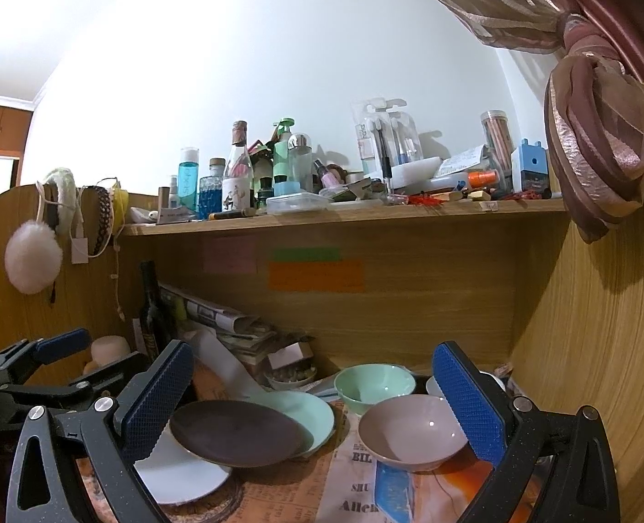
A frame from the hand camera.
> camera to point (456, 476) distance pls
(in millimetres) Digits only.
251
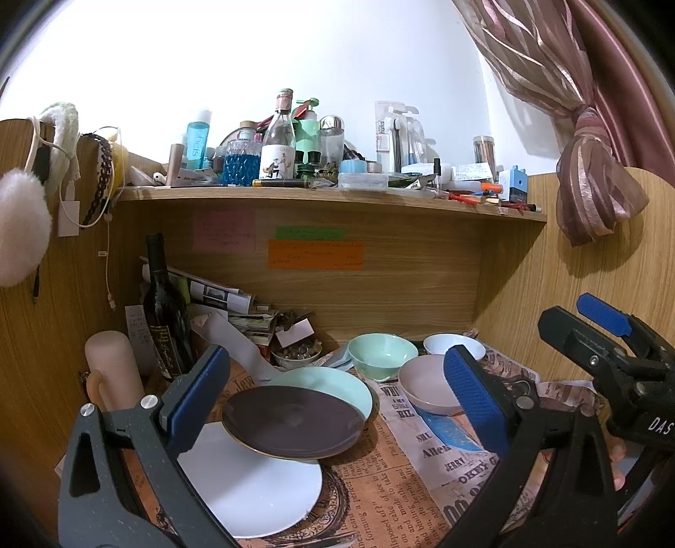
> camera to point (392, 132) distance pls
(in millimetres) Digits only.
467
